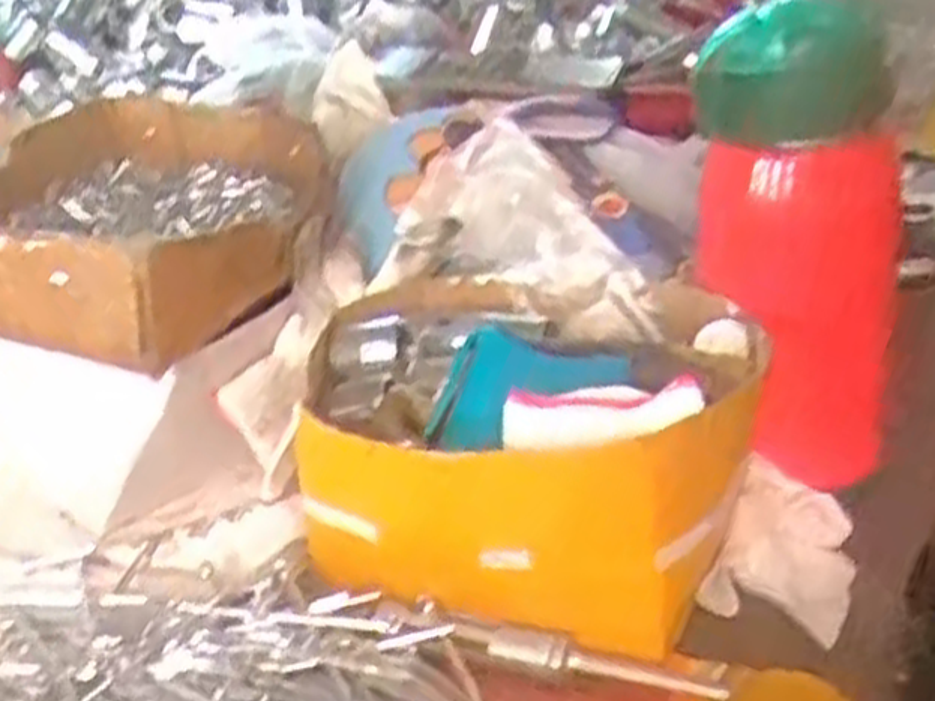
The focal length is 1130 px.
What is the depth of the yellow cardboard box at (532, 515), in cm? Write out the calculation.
Edge pixels: (298, 412), (733, 507)
Physical size ≈ 18.2 cm
Apparent size = √((733 − 298)² + (507 − 412)²) = 445 px
Depth = focal length × physical size ÷ apparent size = 1130 × 18.2 ÷ 445 = 46.2 cm
